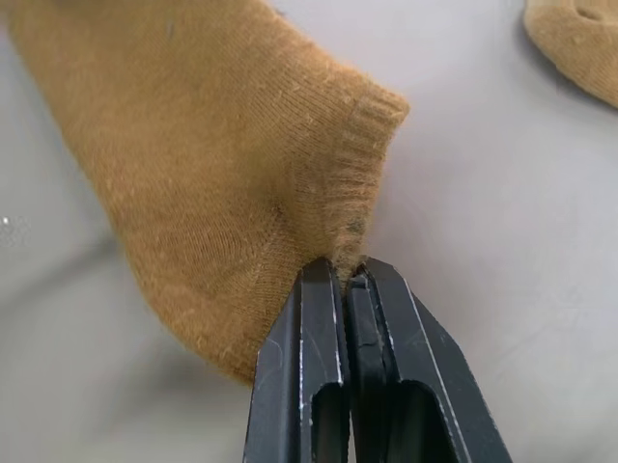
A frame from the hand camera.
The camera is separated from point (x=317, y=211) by 9.1 centimeters.
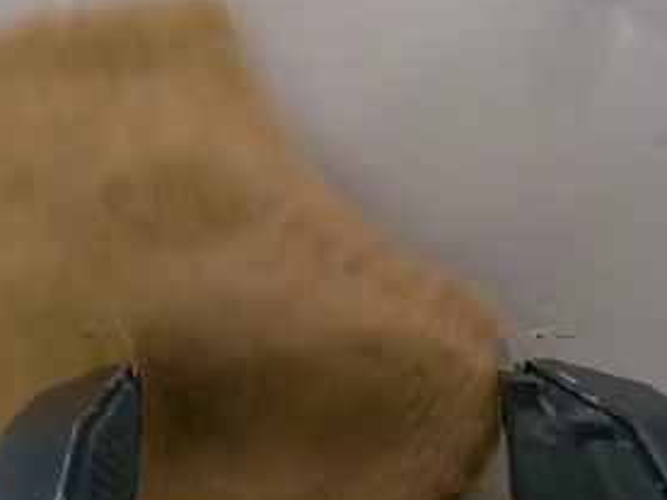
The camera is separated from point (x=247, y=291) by 10.3 centimeters.
